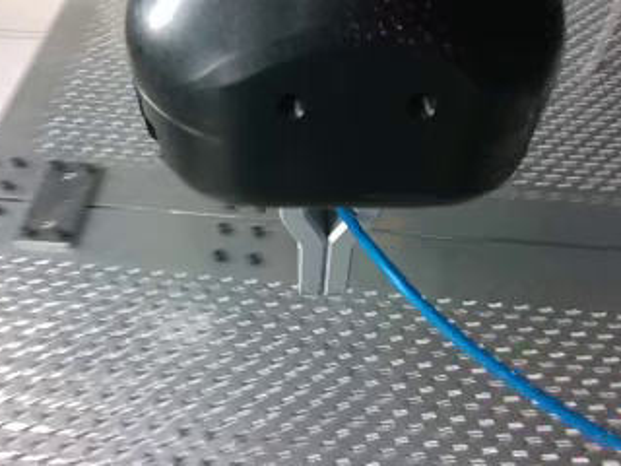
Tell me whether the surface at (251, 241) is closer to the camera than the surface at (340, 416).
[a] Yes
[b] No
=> [b] No
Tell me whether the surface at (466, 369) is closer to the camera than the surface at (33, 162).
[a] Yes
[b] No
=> [a] Yes
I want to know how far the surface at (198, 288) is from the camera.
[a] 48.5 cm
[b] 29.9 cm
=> [a] 48.5 cm
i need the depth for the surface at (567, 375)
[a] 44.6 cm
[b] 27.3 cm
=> [a] 44.6 cm
